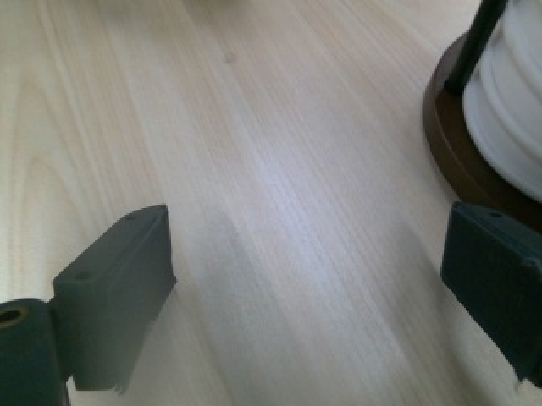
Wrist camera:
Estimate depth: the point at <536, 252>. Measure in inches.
Close to 2.5 inches.
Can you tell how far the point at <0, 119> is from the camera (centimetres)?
About 13.9 centimetres.
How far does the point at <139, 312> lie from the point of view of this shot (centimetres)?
It's 7.4 centimetres away.
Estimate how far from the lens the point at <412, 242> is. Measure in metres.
It's 0.114 metres away.
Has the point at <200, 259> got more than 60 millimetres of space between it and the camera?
yes
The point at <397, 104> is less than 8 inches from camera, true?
yes
